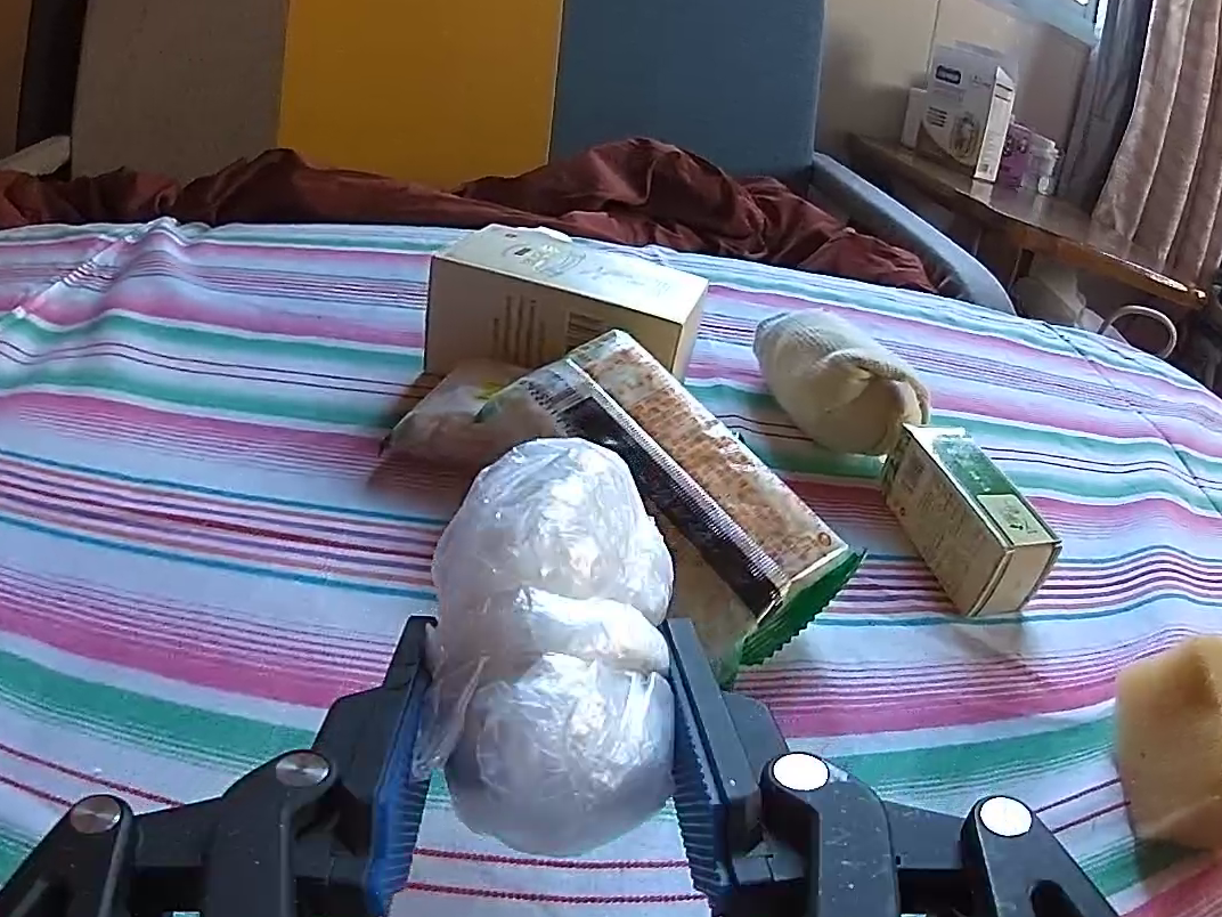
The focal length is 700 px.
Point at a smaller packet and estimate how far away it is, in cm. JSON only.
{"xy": [454, 424], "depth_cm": 21.7}
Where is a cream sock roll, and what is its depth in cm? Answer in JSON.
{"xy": [836, 384], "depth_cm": 24.5}
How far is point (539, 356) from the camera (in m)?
0.256
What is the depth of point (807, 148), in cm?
88.5
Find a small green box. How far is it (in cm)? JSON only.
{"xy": [966, 514], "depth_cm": 19.4}
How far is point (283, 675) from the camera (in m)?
0.150
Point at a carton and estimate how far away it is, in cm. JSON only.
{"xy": [561, 316], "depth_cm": 24.6}
